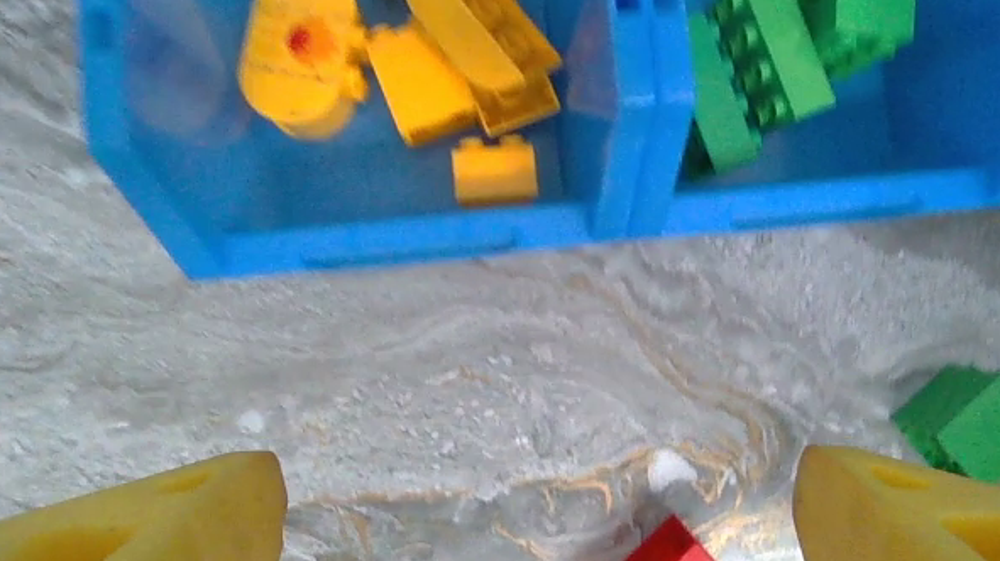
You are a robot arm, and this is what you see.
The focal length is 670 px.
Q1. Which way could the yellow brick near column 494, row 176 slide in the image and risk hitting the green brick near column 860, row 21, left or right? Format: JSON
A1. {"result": "right"}

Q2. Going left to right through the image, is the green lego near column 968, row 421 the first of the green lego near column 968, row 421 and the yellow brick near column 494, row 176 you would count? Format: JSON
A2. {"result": "no"}

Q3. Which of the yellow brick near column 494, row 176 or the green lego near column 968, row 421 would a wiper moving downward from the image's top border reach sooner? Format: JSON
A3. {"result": "the yellow brick"}

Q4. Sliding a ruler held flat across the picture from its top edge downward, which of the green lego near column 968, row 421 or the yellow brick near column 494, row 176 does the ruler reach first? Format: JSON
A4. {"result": "the yellow brick"}

